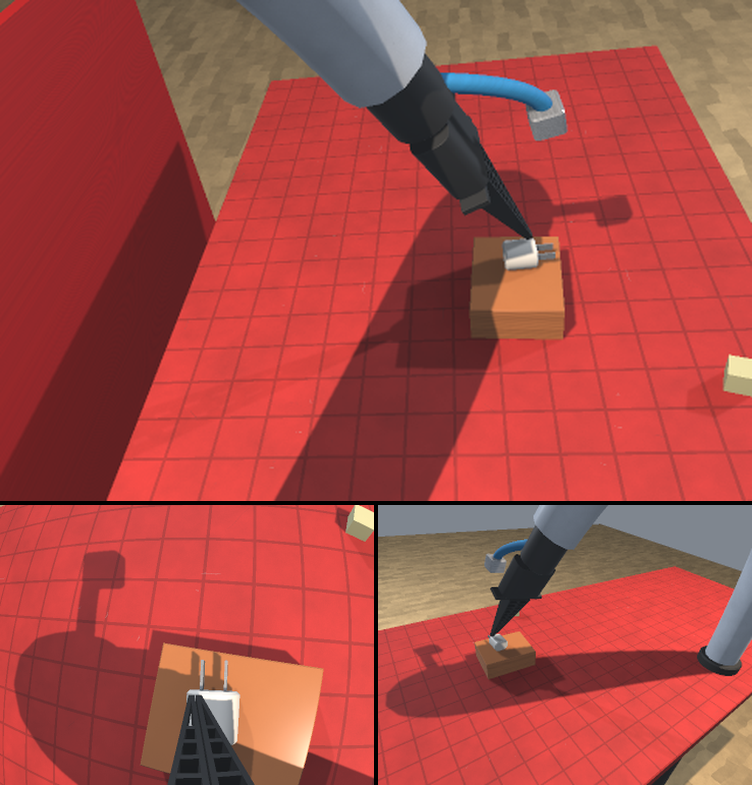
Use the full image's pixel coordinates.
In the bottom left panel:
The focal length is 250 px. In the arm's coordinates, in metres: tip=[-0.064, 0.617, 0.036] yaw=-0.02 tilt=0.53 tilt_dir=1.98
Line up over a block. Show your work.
Block: pixel (361, 522)
Where the gripper would land: (195, 699)
Error right in the image ~ 0.135 m
Error up in the image ~ 0.129 m
Image right, in the arm's axes = (cos(yaw), sin(yaw)) = (cos(-0.02), sin(-0.02)) = (1.000, -0.020)
Image up, in the arm's axes = (-sin(yaw), cos(yaw)) = (0.020, 1.000)
Move = error right * image right + error up * image up = 0.135 * (1.000, -0.020) + 0.129 * (0.020, 1.000) = (0.138, 0.126) m
Target = tip + move = (-0.064, 0.617) + (0.138, 0.126) = (0.074, 0.743) m
Length of the move = sqrt(0.138**2 + 0.126**2) = 0.187 m
Lined up before moving (within 0.02 m)? 0.187 >= 0.02, so no
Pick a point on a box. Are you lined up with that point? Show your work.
Box: pixel (262, 715)
Where the gripper would land: (195, 699)
Error right in the image ~ 0.035 m
Error up in the image ~ -0.011 m
Image right, in the arm's axes = (cos(yaw), sin(yaw)) = (cos(-0.02), sin(-0.02)) = (1.000, -0.020)
Image up, in the arm's axes = (-sin(yaw), cos(yaw)) = (0.020, 1.000)
Move = error right * image right + error up * image up = 0.035 * (1.000, -0.020) + (-0.011) * (0.020, 1.000) = (0.035, -0.012) m
Target = tip + move = (-0.064, 0.617) + (0.035, -0.012) = (-0.029, 0.605) m
Length of the move = sqrt(0.035**2 + (-0.012)**2) = 0.037 m
Lined up (within 0.02 m)? 0.037 >= 0.02, so no
